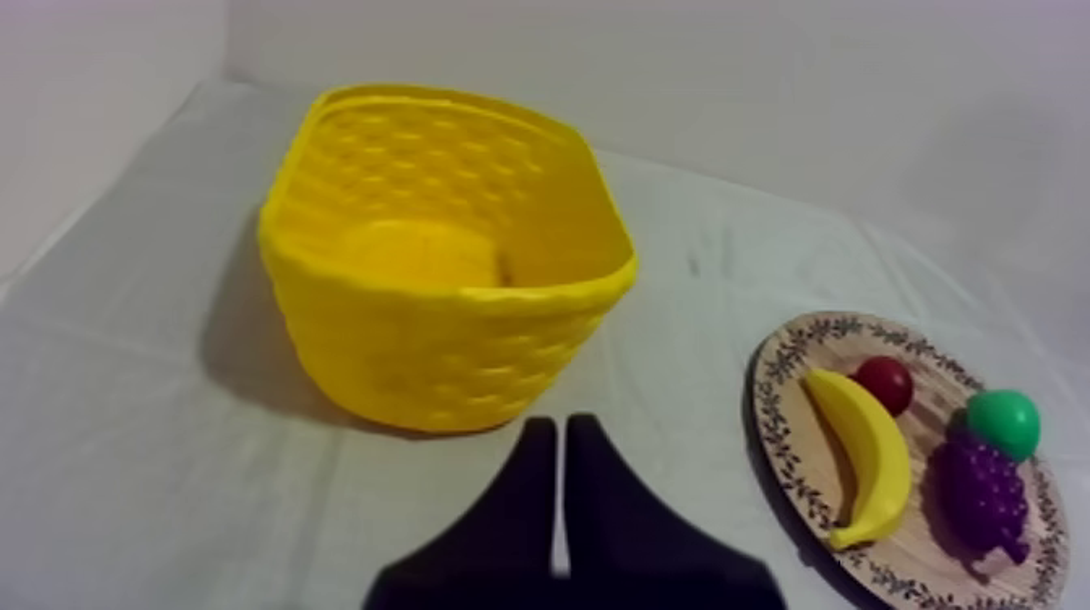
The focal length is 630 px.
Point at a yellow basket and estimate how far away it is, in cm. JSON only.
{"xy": [448, 255], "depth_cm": 46.7}
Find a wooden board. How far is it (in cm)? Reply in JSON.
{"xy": [917, 568], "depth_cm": 32.8}
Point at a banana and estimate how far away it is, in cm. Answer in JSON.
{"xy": [857, 416], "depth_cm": 39.2}
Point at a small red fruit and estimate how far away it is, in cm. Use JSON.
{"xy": [883, 375], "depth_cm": 41.5}
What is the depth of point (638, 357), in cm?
43.6
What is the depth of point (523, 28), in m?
0.623
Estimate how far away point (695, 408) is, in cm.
40.9
